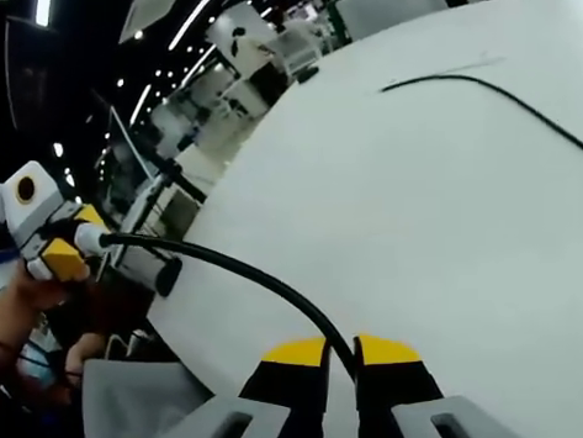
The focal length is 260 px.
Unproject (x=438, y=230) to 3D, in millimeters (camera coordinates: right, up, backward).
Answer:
(133, -11, -211)

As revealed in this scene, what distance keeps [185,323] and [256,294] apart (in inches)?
7.31

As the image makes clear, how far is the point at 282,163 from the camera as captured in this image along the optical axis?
0.53 meters

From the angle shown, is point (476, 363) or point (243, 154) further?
point (243, 154)

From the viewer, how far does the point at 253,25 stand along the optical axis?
491.7 centimetres

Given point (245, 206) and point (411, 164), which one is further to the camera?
point (245, 206)

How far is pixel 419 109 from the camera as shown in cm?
33.7

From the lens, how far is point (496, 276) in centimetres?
14.9

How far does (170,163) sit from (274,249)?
0.58 m

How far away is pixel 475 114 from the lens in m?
0.25

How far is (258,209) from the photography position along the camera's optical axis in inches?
18.53

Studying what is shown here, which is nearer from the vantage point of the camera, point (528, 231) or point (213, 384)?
point (528, 231)

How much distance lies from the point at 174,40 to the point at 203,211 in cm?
585.0

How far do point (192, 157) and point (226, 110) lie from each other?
307.1 cm

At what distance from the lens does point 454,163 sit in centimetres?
23.9

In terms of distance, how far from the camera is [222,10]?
4574 mm

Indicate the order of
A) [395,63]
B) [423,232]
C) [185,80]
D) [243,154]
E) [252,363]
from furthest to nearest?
[185,80], [243,154], [395,63], [252,363], [423,232]

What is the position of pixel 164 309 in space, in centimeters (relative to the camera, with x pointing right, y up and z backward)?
(-28.4, -19.5, -50.1)

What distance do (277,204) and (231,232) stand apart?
0.388 ft

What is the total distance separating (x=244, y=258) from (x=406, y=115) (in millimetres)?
335

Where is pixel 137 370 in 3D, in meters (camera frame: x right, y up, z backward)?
(-0.241, -0.224, -0.292)

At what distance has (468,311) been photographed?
0.496 ft

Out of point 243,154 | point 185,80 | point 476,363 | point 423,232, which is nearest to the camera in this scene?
point 476,363
